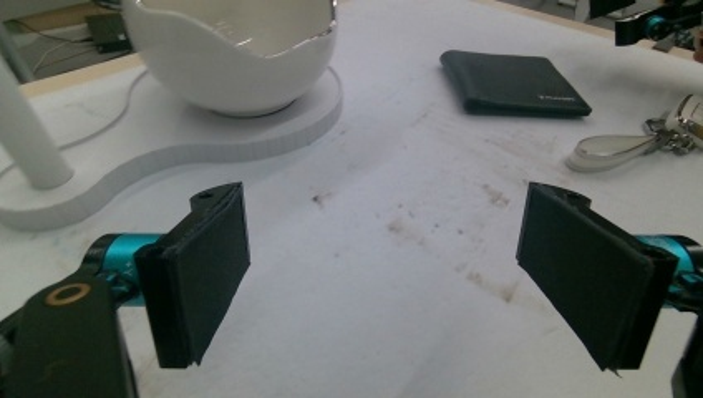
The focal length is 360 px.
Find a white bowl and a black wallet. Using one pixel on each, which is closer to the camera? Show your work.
White bowl: pixel (237, 53), depth ≈ 20.1 cm
Black wallet: pixel (506, 85), depth ≈ 32.3 cm
Depths: 20.1 < 32.3
Answer: white bowl
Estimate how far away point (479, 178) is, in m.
0.250
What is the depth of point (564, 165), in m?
0.269
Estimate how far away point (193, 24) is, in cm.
18.9
